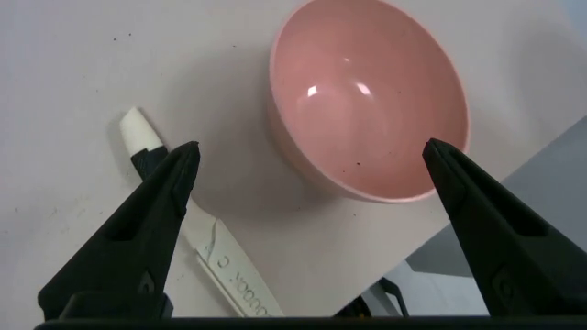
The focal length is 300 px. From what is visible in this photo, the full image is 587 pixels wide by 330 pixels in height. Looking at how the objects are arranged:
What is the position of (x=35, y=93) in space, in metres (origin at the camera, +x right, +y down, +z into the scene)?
(-0.172, -0.050, 0.202)

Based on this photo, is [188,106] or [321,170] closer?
[321,170]

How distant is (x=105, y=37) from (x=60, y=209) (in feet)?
0.430

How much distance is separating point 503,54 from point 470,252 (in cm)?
39.9

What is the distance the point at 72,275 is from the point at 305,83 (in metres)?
0.213

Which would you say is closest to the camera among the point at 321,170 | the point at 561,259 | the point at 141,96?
the point at 561,259

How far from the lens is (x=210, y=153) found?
227mm

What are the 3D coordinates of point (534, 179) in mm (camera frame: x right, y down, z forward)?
(447, 21, 550)

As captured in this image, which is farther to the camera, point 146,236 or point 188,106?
point 188,106

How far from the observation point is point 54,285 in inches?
2.64

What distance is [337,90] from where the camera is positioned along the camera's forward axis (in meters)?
0.264

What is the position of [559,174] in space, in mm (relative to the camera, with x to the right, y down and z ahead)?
(461, 11, 516)

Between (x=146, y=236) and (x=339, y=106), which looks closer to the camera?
(x=146, y=236)

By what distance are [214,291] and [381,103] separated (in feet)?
0.656

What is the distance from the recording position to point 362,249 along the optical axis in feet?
0.803

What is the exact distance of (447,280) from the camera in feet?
3.460

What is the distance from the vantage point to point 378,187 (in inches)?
8.86

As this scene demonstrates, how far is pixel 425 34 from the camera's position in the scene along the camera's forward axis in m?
0.223

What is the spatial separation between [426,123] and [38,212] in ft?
0.892

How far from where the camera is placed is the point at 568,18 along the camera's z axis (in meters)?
0.467

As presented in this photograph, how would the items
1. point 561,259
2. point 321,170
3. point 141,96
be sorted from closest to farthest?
point 561,259
point 321,170
point 141,96

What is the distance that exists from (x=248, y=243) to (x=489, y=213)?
0.533 feet

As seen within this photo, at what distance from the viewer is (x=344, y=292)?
0.231 m
